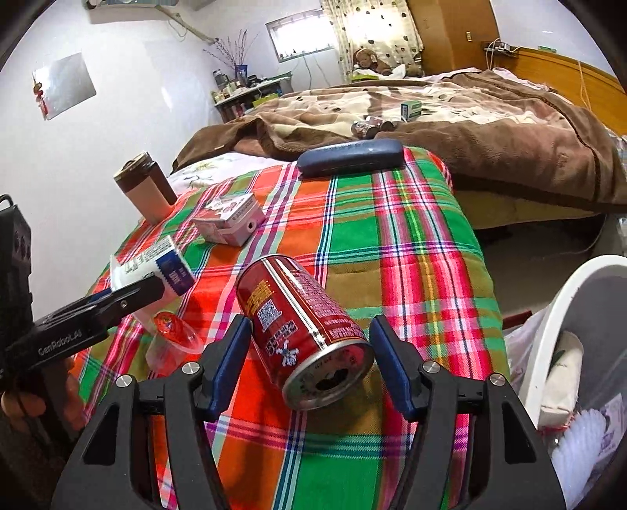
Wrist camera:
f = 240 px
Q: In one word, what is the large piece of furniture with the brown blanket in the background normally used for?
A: Sleeping
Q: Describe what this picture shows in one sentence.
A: A black gripper is positioned around a red can lying on a colorful plaid cloth, with a few other small items nearby, a bed behind it and a lined bin on the right.
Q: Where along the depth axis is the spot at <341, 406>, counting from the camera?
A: approximately 4.6 in
